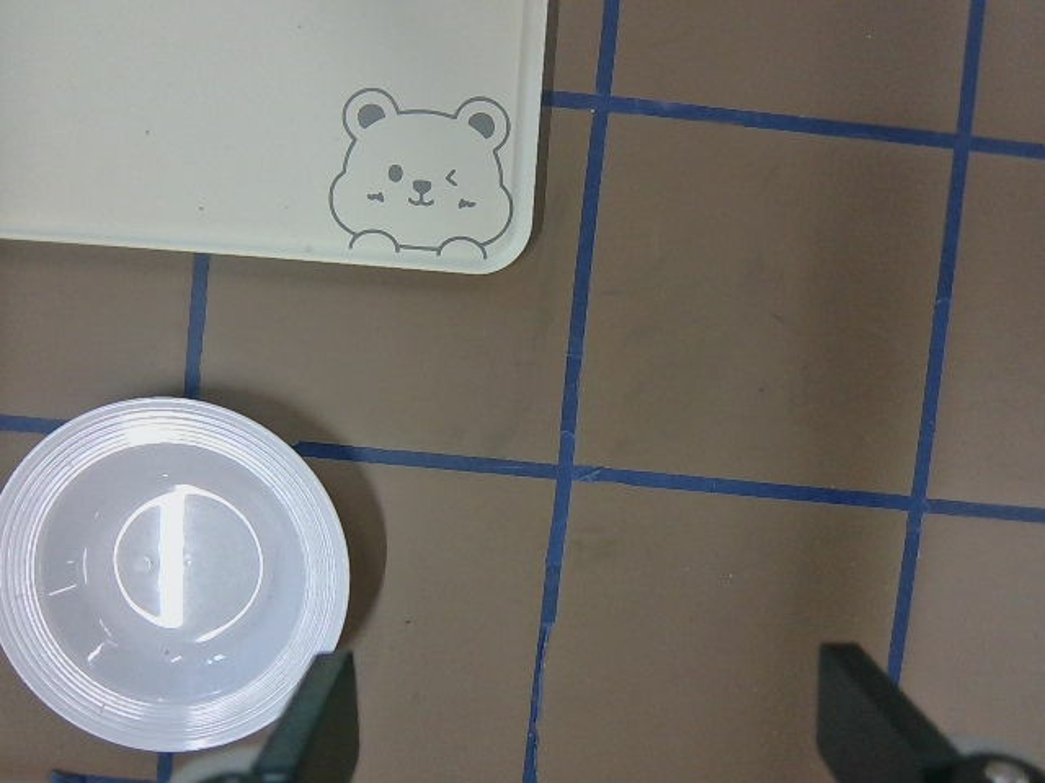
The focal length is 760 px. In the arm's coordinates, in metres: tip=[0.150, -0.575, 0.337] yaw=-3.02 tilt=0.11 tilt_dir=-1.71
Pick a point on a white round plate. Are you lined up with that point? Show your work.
White round plate: pixel (175, 553)
Going straight down, the gripper lands at: (531, 476)
Gap right in the picture ≈ -0.234 m
Gap up in the picture ≈ -0.044 m
Picture right, in the arm's axes = (cos(yaw), sin(yaw)) = (cos(-3.02), sin(-3.02)) = (-0.993, -0.121)
Picture up, in the arm's axes = (-sin(yaw), cos(yaw)) = (0.121, -0.993)
Move = gap right × picture right + gap up × picture up = -0.234 × (-0.993, -0.121) + (-0.044) × (0.121, -0.993) = (0.227, 0.072) m
New position = tip + move = (0.150, -0.575) + (0.227, 0.072) = (0.377, -0.503) m
Distance to move = √(0.227² + 0.072²) = 0.238 m
Lined up (within 0.02 m)? 0.238 ≥ 0.02, so no
